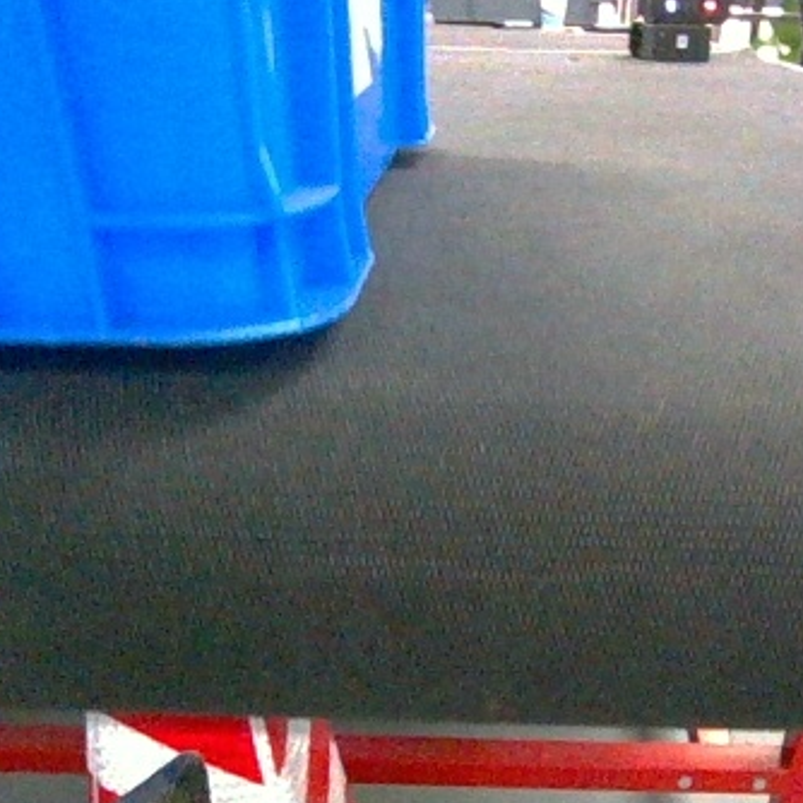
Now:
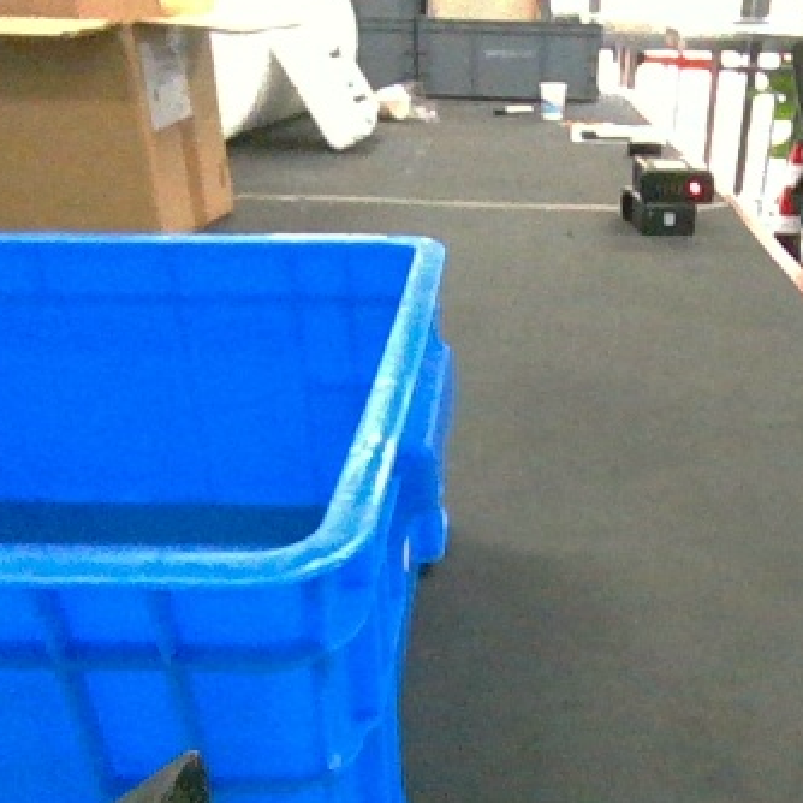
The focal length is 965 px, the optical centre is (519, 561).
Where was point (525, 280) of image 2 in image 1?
[526, 71]
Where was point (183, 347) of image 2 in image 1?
out of view
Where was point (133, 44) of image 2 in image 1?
out of view
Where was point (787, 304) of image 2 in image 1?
out of view
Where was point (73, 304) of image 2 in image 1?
out of view
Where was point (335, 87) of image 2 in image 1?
out of view
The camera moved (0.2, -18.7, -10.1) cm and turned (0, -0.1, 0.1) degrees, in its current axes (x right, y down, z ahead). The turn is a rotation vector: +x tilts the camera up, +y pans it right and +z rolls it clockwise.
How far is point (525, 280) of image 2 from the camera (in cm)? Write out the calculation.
In image 1: (526, 71)
Lens distortion: small
Corrected for the turn = (526, 71) rotated by (0, 0.1, -0.1) degrees = (527, 71)
Parallax in y = 71 - 280 = -209 px
Pixels from centre = 71 - 561 = -490 px
Depth = (focal length * move down - pixels from centre * move ahead) / parallax = (965 * (-18.7) - (-490) * (-10.1)) / (-209) = (-18045.5 - 4949) / (-209) = -22994.5 / (-209) = 110.0 cm
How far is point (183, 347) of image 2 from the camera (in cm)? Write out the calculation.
In image 1: out of view, so can't triangulate
Estimated depth: about 51.3 cm
